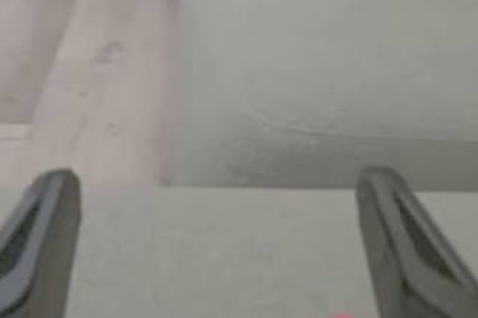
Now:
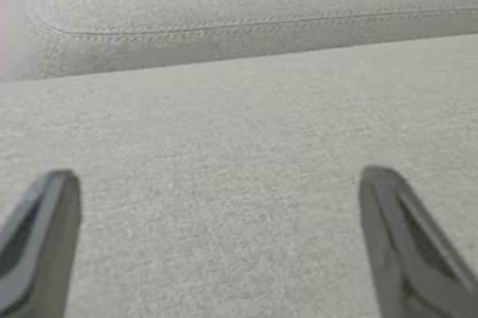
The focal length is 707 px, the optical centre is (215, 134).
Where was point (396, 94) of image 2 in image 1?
out of view
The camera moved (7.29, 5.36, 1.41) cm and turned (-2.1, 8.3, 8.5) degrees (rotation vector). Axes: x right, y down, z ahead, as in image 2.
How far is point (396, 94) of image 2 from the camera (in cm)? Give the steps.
Match in image 1: out of view, so can't triangulate
Depth by eye ≈ 35.1 cm
